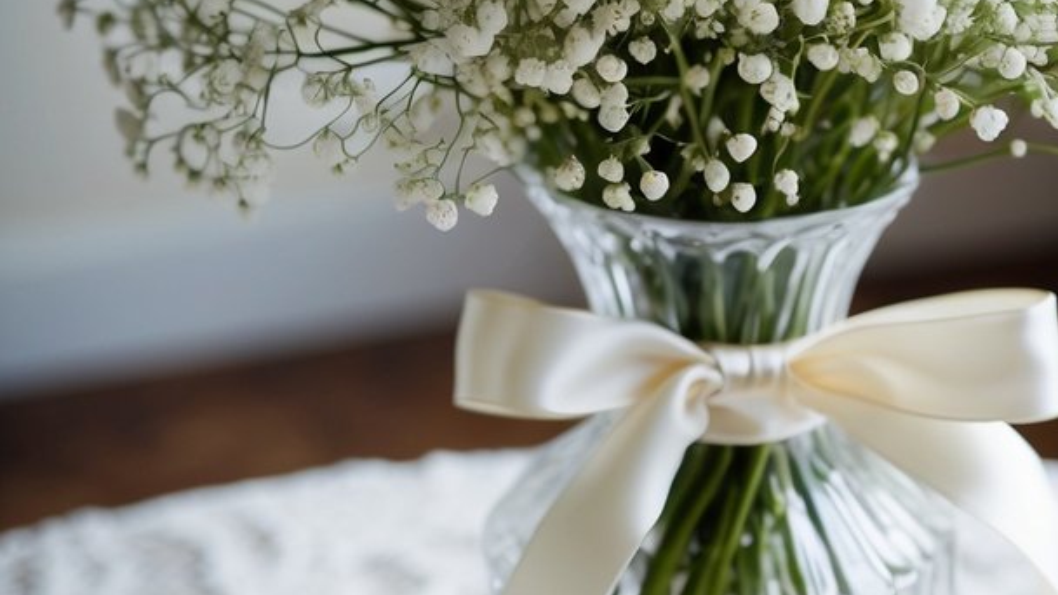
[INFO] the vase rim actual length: 10.7 cm.
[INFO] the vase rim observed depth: 88.1 cm.
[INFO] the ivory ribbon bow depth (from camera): 89.4 cm.
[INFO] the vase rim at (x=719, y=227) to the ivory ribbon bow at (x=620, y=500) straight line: 8.3 cm.
